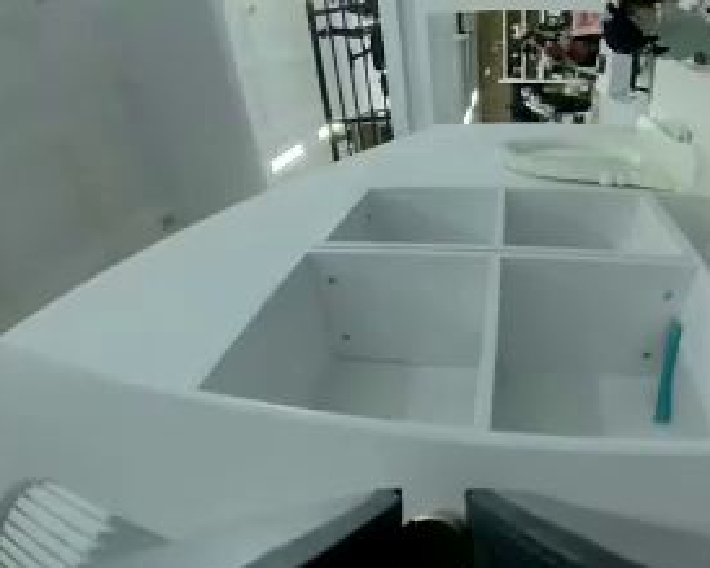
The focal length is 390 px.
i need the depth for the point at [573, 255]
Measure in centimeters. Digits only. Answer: 52.0
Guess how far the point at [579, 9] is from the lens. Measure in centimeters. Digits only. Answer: 285.7
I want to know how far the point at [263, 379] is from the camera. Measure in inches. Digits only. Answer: 22.1
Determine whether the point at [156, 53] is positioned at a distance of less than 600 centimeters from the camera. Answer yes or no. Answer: yes
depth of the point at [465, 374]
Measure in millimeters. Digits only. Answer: 677
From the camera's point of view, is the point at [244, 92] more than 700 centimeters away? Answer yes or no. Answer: no
